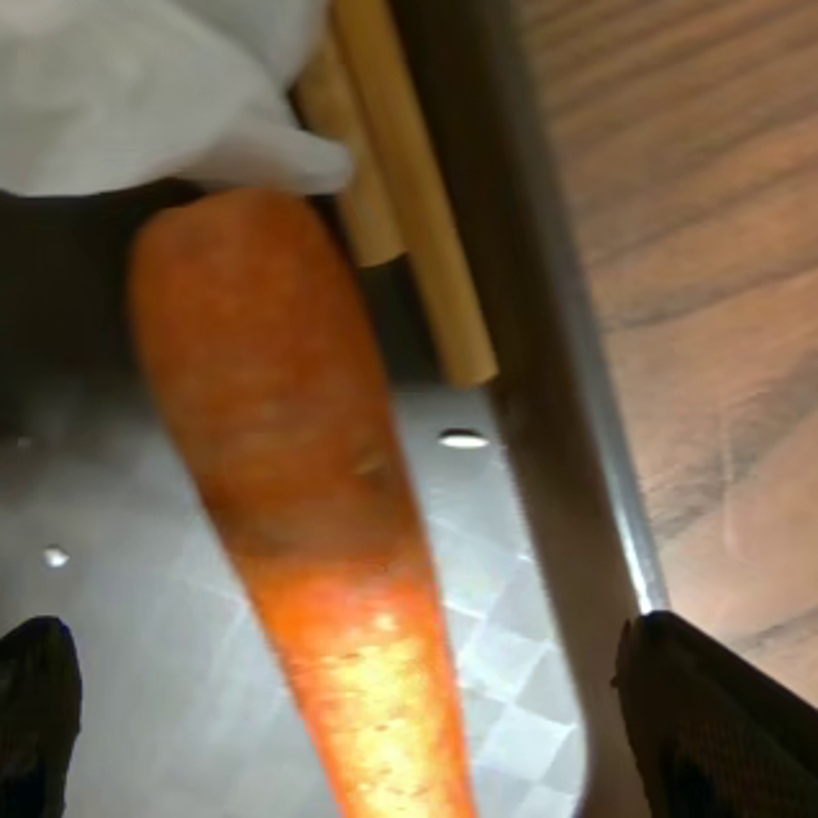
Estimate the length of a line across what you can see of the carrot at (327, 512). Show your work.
Actual span: about 2.4 cm
Opposite edges: (224, 544), (408, 487)
Span in pixels = sqrt((408 - 224)^2 + (544 - 487)^2) = 193 px
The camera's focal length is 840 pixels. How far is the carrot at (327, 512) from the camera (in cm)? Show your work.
Distance = focal length * actual span / span in pixels = 840 * 2.4 / 193 = 10.4 cm
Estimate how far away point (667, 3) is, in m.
0.120
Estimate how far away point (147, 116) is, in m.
0.099
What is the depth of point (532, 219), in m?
0.122
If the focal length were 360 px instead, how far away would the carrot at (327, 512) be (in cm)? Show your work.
Distance = focal length * actual span / span in pixels = 360 * 2.4 / 193 = 4.5 cm
